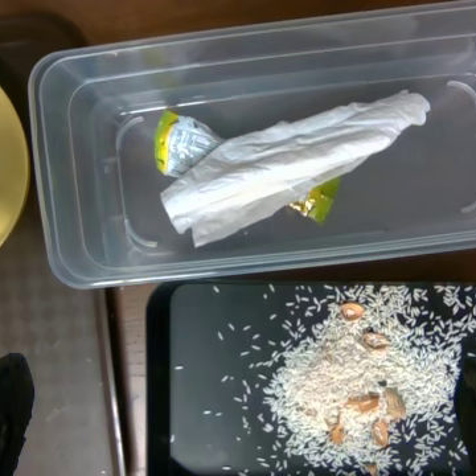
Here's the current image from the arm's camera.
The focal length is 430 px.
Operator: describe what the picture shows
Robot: A clear plastic bin holds a crumpled white tissue and shiny yellow-green wrappers, next to a black tray with scattered rice and some brownish pieces, with part of a yellow round object at the left edge.
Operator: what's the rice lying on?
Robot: a black tray
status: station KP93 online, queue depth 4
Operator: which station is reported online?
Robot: Station KP93 is online.
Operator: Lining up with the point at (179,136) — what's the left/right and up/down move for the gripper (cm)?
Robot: Go 4 cm to the left and 1 cm up.
